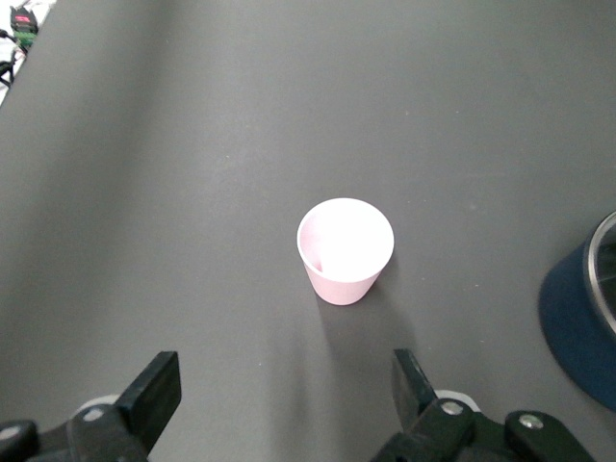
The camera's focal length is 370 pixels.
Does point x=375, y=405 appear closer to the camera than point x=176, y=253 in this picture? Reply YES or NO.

YES.

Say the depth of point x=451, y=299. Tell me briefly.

13.8 inches from the camera.

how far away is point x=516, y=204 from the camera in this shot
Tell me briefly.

About 15.9 inches.

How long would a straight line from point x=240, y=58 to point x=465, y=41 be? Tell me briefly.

The distance is about 13.3 inches.

